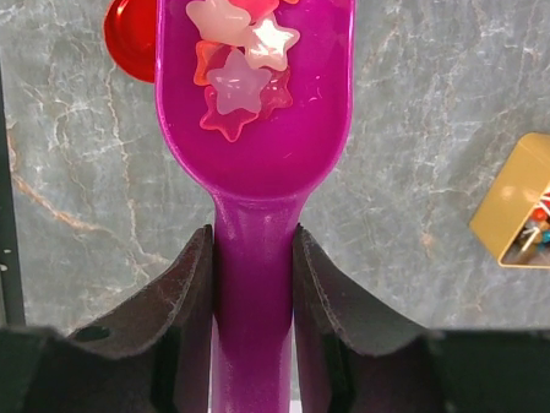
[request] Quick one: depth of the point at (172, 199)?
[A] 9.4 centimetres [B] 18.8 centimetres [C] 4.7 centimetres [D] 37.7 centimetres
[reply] D
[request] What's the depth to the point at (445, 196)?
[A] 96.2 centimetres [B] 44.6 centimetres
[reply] B
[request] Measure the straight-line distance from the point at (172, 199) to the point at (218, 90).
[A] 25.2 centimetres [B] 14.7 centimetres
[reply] A
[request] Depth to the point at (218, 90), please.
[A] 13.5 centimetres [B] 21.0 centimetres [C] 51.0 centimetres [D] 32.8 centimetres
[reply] A
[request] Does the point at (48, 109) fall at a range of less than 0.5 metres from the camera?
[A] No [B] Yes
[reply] B
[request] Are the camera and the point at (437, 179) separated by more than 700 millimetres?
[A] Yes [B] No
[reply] B
